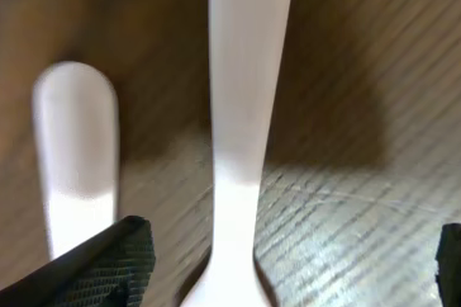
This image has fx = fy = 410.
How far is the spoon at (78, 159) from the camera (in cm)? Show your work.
True size ≈ 2.4 cm
Endpoints: (40, 162), (117, 157)
Size in the image = √((117 − 40)² + (162 − 157)²) = 77 px
Distance from the camera = focal length × true size / size in the image = 410 × 2.4 / 77 = 12.8 cm
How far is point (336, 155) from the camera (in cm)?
12.1
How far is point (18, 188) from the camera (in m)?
0.125
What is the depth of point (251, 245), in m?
0.124
